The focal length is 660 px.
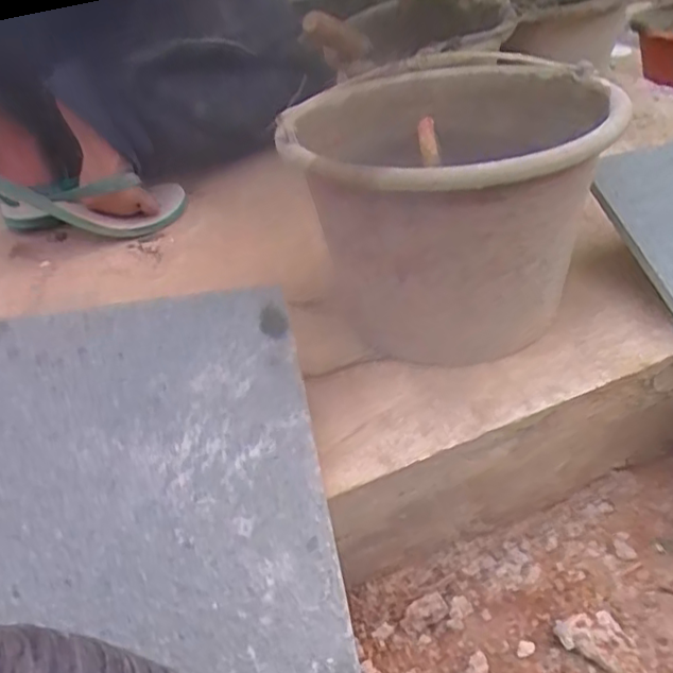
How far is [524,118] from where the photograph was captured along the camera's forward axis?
61.6cm

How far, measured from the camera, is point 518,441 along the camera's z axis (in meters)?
0.529

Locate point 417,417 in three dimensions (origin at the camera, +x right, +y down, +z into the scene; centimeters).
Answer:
(6.5, 6.5, 52.7)

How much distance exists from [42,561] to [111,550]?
0.042 metres

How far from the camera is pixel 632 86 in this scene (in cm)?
100.6

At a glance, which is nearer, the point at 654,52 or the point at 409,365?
the point at 409,365

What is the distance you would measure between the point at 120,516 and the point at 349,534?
174mm

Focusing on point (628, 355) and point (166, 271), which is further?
point (166, 271)

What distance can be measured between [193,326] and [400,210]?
0.591 ft

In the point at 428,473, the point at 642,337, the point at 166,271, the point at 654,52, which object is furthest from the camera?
the point at 654,52

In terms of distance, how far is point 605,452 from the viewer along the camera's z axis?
23.61 inches

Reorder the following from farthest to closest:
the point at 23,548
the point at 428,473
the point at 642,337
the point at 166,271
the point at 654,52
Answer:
the point at 654,52
the point at 166,271
the point at 642,337
the point at 428,473
the point at 23,548

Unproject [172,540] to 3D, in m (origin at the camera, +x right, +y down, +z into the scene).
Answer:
(-0.107, 0.134, 0.434)

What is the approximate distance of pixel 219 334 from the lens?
507 mm

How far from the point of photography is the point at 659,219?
60.5 cm

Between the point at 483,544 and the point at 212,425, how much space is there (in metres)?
0.274

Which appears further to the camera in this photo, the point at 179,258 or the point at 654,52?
the point at 654,52

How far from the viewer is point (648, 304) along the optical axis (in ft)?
1.994

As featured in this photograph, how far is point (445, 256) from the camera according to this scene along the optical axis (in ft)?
1.580

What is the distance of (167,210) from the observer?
0.816 metres

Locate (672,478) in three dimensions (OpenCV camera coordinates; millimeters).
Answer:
(316, 133, 624)

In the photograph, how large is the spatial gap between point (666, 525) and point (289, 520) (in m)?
0.357

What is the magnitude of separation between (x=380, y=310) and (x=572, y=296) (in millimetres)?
205
